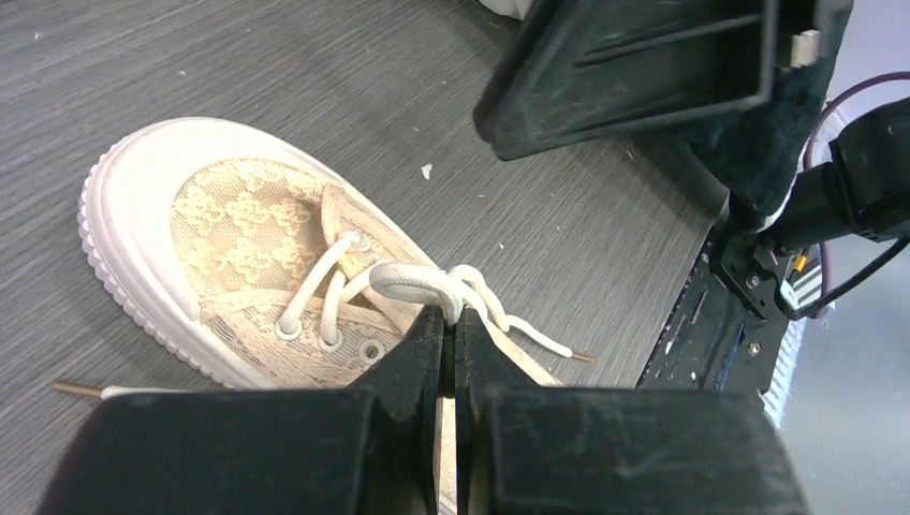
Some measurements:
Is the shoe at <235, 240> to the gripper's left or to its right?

The shoe at <235, 240>? left.

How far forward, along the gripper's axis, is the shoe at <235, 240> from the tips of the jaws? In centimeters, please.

The shoe at <235, 240> is 3.6 cm ahead.

